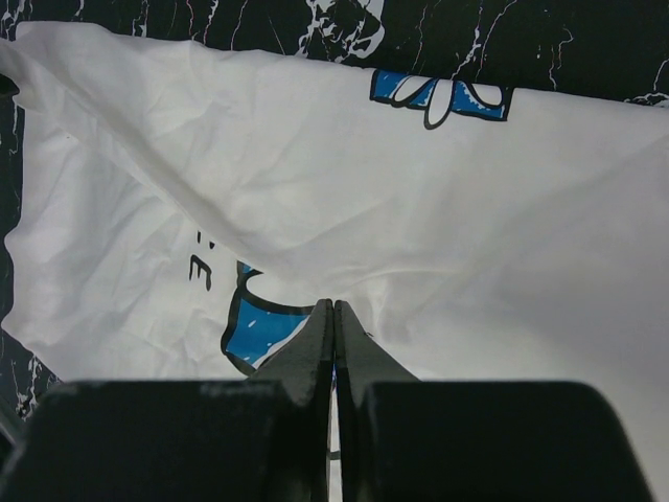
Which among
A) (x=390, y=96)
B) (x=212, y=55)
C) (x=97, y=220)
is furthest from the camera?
(x=97, y=220)

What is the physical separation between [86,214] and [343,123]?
27.9 cm

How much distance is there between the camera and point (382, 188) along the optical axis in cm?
22.8

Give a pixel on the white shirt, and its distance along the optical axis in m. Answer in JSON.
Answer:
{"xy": [314, 167], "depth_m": 0.248}

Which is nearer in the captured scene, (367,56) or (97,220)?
(367,56)

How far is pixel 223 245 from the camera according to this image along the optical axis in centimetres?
29.4

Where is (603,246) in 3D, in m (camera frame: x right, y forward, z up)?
(0.117, 0.179, 0.004)

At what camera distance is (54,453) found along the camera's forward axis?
3.1 cm

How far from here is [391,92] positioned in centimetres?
21.3

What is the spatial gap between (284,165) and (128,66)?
173 millimetres

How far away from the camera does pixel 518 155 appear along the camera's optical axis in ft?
0.627

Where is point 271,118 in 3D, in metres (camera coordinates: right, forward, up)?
(-0.043, 0.259, 0.087)

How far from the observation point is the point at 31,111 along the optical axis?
40.1 centimetres

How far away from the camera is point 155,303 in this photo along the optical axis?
1.111ft

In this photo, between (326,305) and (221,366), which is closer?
(326,305)

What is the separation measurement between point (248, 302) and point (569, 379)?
0.651ft

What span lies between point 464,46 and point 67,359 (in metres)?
0.457

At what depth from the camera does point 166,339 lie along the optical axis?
1.104 ft
